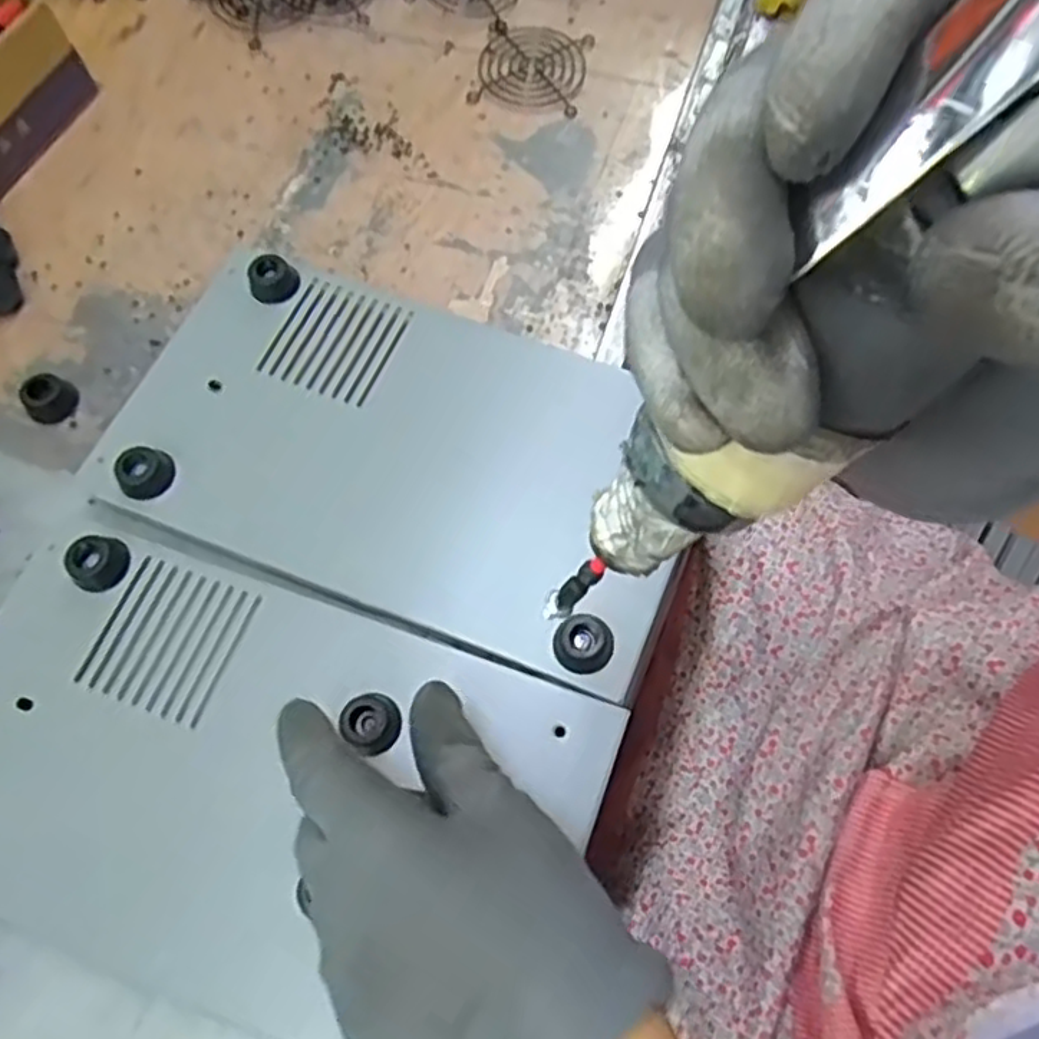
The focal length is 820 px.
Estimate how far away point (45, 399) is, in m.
0.40
